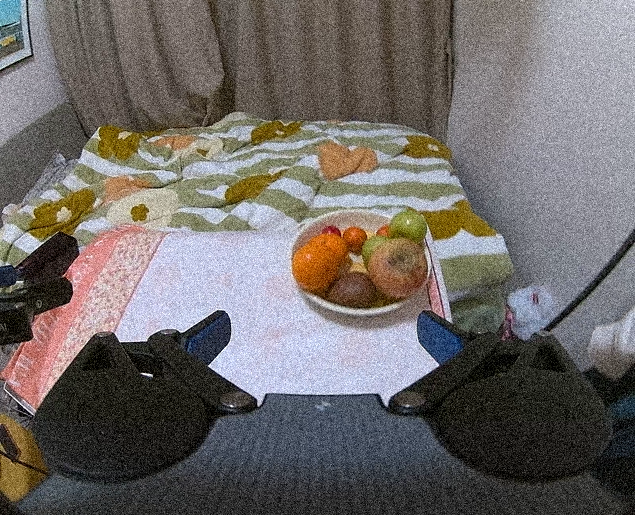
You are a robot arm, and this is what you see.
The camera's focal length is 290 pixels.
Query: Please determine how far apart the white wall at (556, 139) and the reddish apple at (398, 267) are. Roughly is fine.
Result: 0.64 m
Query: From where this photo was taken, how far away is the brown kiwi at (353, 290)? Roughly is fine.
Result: 0.35 m
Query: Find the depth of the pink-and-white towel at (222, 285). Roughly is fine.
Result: 0.42 m
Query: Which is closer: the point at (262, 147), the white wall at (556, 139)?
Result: the white wall at (556, 139)
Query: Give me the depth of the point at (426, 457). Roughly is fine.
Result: 0.04 m
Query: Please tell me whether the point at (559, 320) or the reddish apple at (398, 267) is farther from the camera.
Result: the point at (559, 320)
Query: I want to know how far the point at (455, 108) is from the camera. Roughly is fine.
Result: 1.17 m
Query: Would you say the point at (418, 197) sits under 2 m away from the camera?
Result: yep
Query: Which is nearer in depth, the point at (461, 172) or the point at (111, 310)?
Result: the point at (111, 310)
